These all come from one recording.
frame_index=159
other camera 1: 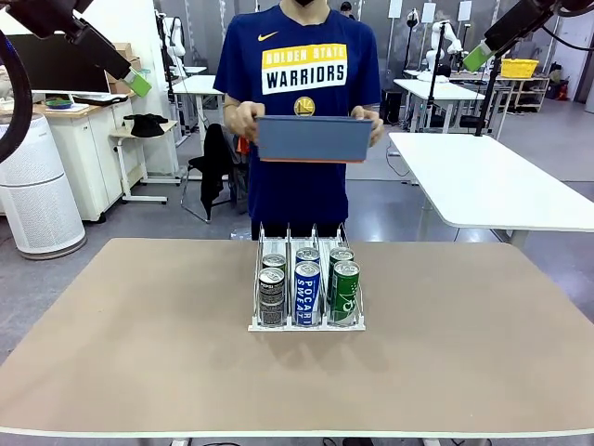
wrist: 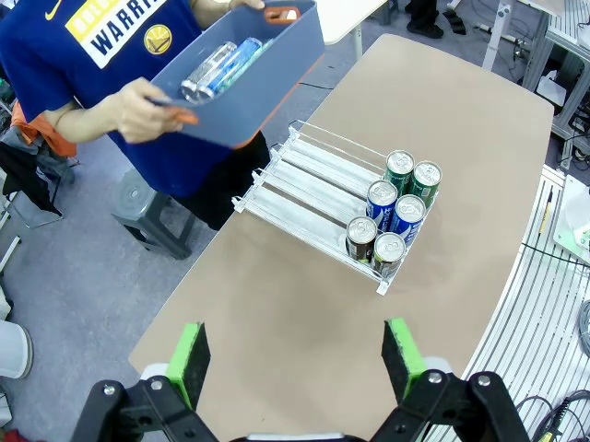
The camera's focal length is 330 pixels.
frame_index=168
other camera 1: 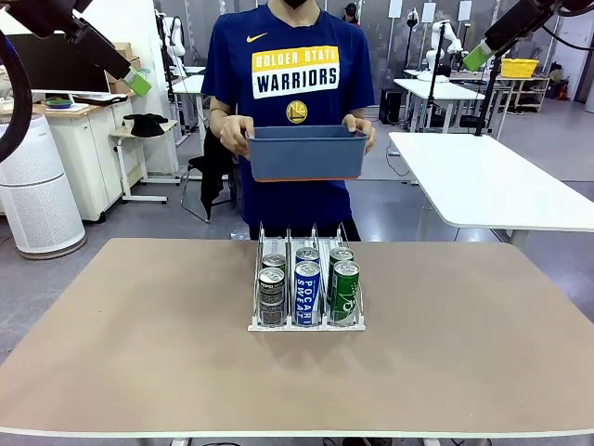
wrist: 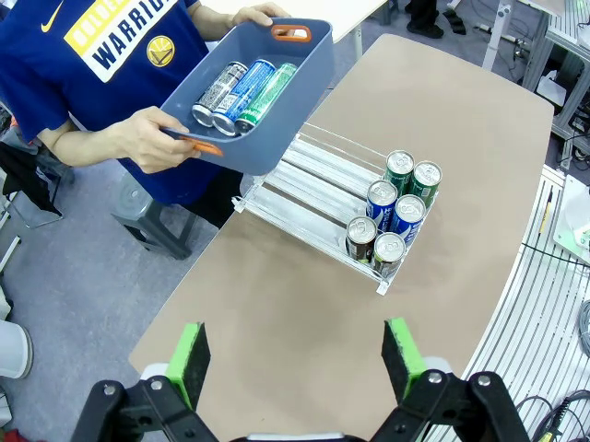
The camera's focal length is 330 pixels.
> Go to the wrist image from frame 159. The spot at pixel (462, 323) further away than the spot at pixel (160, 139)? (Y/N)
N
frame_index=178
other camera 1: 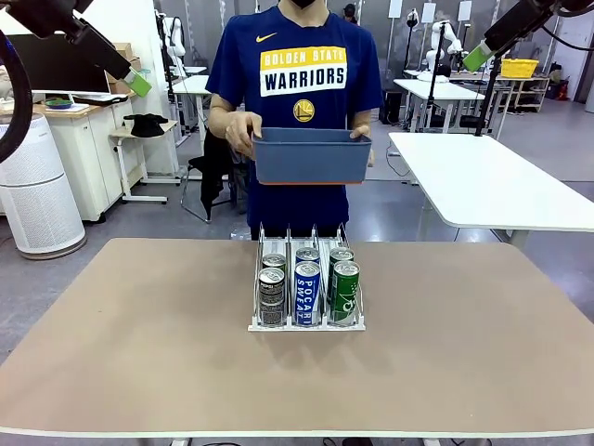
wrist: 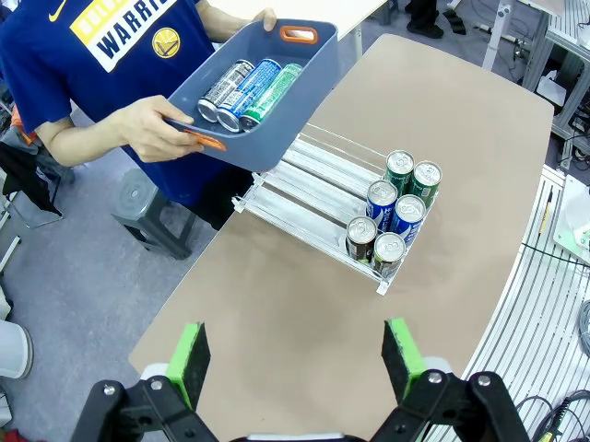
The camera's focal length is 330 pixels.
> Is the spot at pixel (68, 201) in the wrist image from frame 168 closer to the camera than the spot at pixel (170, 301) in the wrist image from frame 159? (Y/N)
N
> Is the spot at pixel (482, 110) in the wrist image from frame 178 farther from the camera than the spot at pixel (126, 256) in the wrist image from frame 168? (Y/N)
N
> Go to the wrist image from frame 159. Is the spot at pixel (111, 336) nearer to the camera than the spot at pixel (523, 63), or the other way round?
spot at pixel (111, 336)
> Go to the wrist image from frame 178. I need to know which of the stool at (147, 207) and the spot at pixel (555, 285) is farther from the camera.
stool at (147, 207)
